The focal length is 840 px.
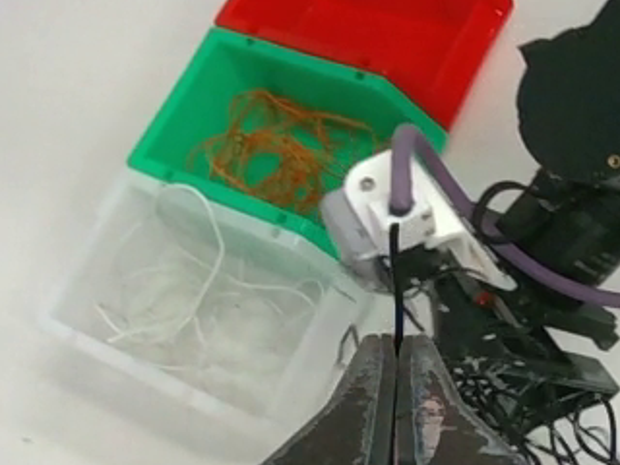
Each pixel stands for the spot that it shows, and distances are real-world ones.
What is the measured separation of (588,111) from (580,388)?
0.15m

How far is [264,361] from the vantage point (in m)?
0.58

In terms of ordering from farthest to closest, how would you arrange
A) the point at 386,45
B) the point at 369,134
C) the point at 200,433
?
the point at 386,45 → the point at 369,134 → the point at 200,433

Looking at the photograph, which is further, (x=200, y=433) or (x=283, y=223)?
(x=200, y=433)

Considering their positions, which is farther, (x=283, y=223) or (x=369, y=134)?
(x=369, y=134)

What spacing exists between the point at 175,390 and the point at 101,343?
0.189 ft

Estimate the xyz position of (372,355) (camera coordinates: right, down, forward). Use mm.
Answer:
(10, 19, 130)

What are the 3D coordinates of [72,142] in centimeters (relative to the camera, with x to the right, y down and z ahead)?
(-18.9, -7.3, 70.6)

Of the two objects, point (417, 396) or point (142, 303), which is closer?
point (417, 396)

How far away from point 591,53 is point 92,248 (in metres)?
0.38

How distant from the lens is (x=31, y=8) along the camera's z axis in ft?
2.57

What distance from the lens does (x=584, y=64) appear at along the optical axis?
0.936ft

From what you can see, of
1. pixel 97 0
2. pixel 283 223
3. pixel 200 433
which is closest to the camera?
pixel 283 223

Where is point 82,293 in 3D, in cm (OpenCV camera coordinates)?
(-14.7, 4.0, 56.9)

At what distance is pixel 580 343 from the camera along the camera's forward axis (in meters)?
0.51

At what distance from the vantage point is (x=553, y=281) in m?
0.35

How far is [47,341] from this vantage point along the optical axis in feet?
2.08

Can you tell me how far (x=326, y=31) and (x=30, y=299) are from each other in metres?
0.31

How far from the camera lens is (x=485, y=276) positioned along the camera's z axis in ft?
1.15

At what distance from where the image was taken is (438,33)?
0.65 metres

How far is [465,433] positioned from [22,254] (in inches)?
24.60

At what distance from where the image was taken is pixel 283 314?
0.58 meters

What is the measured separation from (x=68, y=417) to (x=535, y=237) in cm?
38.3
